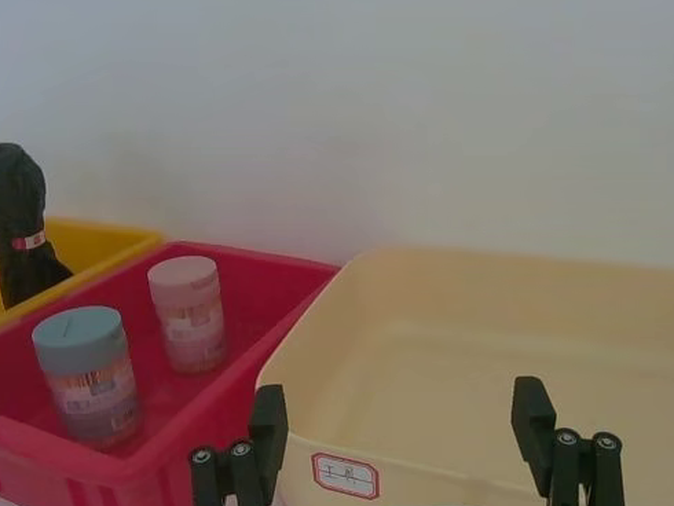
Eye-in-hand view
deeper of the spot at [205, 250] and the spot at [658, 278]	The spot at [205, 250]
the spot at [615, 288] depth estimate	40.6 cm
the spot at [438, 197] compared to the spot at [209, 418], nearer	The spot at [209, 418]
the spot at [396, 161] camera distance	43.9 cm
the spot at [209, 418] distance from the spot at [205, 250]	22.5 cm
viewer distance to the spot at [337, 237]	49.1 cm
